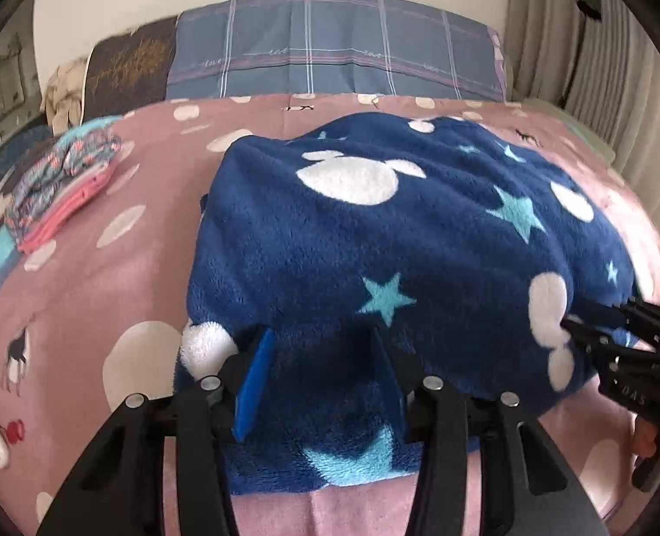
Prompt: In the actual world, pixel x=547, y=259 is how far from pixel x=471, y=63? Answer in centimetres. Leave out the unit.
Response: 125.2

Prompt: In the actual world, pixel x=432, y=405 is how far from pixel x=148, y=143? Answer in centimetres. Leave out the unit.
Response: 61.1

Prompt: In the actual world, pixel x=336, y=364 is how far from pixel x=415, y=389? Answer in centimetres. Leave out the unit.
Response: 4.3

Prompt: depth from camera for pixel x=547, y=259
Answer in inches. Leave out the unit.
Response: 4.9

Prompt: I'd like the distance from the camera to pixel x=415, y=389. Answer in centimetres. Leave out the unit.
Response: 7.6

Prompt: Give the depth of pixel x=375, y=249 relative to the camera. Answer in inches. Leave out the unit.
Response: 5.2

